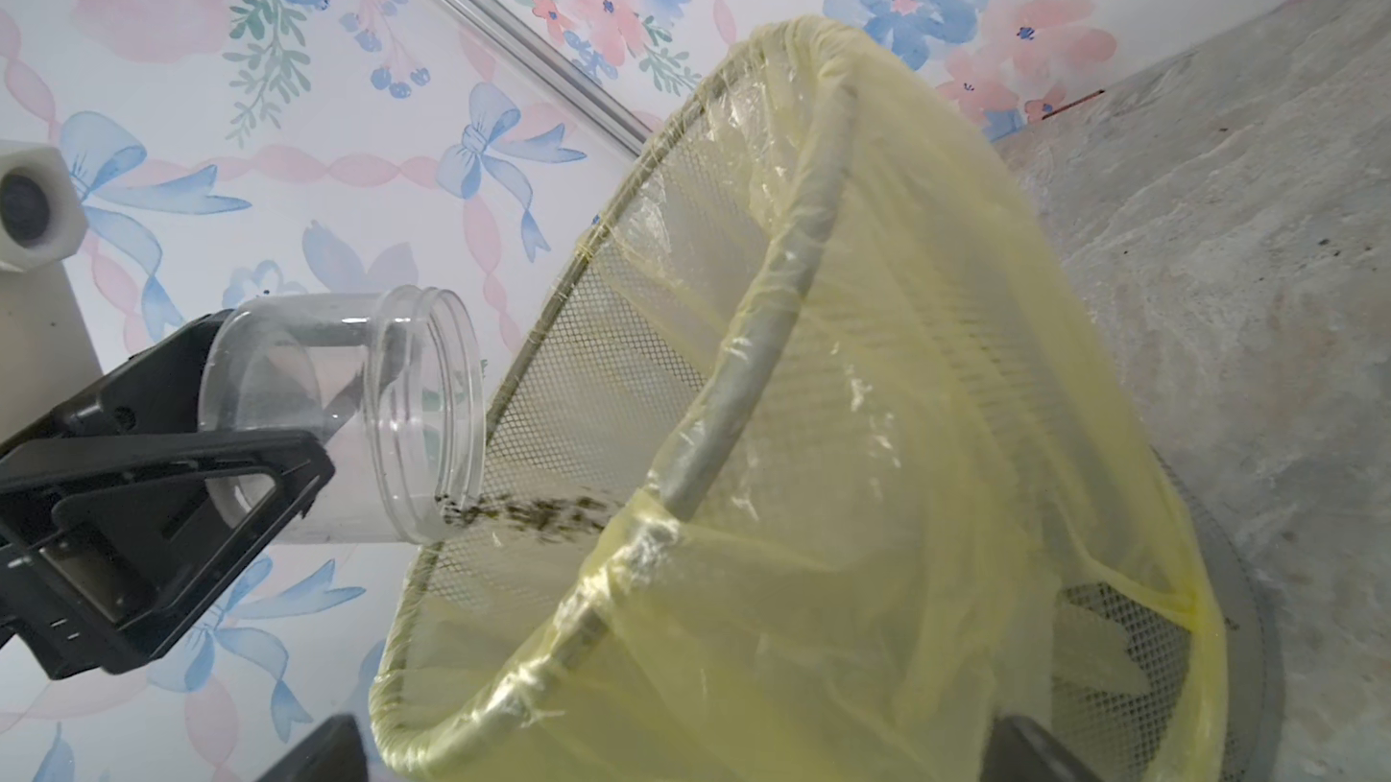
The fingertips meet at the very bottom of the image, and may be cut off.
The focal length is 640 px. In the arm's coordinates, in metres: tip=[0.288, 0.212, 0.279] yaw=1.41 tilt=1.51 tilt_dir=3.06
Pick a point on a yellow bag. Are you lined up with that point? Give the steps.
Yellow bag: at (624, 651)
Going straight down, the gripper lands: below the image
Error right in the image ≈ -0.016 m
Error up in the image ≈ 0.024 m
Image right, in the arm's axes = (cos(yaw), sin(yaw)) = (cos(1.41), sin(1.41)) = (0.160, 0.987)
Image up, in the arm's axes = (-sin(yaw), cos(yaw)) = (-0.987, 0.160)
Move = error right × image right + error up × image up = -0.016 × (0.160, 0.987) + 0.024 × (-0.987, 0.160) = (-0.026, -0.012) m
New position = tip + move = (0.288, 0.212) + (-0.026, -0.012) = (0.262, 0.200) m
Distance to move = √((-0.026)² + (-0.012)²) = 0.029 m
Lined up (within 0.02 m)? 0.029 ≥ 0.02, so no
